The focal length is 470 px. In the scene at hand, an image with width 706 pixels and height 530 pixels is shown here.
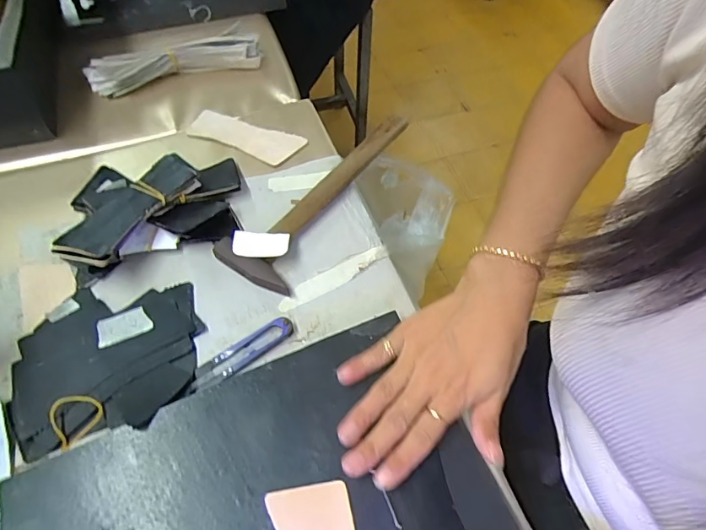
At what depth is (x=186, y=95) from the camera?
583 millimetres

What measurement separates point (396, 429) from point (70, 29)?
0.66 meters

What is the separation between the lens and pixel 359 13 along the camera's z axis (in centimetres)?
107.7

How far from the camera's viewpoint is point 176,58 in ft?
1.92

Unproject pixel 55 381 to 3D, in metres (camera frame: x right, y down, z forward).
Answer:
(-0.233, 0.091, 0.368)

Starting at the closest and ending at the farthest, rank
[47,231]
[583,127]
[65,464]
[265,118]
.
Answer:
[65,464]
[583,127]
[47,231]
[265,118]

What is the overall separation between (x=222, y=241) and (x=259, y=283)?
2.14 inches

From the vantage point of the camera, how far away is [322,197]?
1.520 ft

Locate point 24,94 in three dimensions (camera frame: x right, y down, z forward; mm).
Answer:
(-334, -174, 480)

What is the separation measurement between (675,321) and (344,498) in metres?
0.23

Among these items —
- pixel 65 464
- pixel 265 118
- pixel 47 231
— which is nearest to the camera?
pixel 65 464

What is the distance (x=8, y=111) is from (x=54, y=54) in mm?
145

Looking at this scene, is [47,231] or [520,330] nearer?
[520,330]

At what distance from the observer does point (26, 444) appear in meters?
0.35

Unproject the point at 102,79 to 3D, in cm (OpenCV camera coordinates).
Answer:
(-30.5, -22.5, 57.3)

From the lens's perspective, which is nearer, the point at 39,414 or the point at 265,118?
the point at 39,414

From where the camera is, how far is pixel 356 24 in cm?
108.9

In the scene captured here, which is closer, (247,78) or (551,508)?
(551,508)

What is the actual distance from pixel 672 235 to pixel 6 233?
0.53m

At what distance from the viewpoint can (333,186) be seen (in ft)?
1.55

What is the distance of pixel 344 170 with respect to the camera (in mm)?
484

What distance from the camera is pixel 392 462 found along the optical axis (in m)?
0.32

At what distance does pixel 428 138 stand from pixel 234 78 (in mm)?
1025
